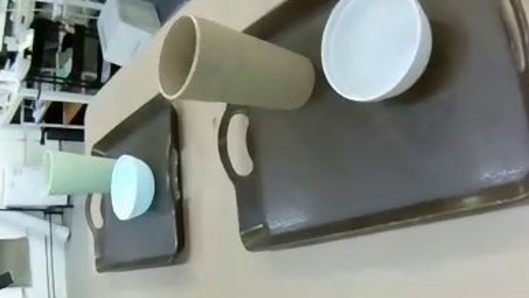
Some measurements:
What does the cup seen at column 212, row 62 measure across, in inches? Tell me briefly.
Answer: Probably around 2.9 inches.
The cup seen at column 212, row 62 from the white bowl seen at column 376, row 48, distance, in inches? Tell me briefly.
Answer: About 6.4 inches apart.
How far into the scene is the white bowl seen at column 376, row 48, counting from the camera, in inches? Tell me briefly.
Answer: I'd say 18.5 inches.
